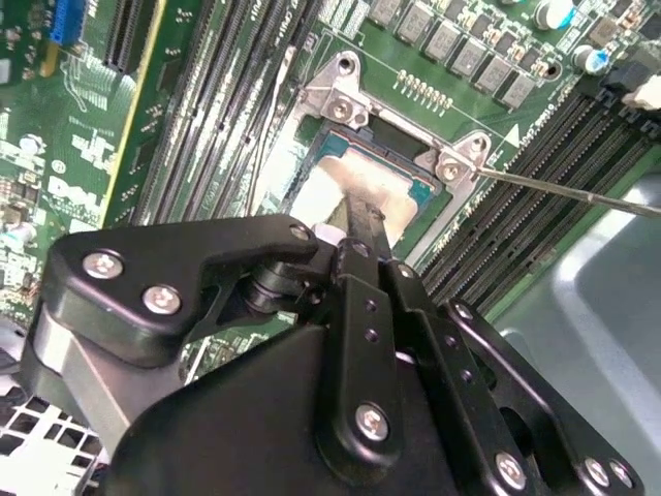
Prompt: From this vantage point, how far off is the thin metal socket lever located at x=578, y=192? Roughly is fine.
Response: About 11 centimeters from the camera.

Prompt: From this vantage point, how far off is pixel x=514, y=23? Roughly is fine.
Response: About 13 centimeters from the camera.

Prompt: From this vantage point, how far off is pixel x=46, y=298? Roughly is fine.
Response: About 7 centimeters from the camera.

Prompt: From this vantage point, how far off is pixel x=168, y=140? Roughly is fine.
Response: About 15 centimeters from the camera.

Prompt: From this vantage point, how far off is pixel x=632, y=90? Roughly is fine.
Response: About 12 centimeters from the camera.

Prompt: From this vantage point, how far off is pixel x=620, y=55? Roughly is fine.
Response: About 13 centimeters from the camera.

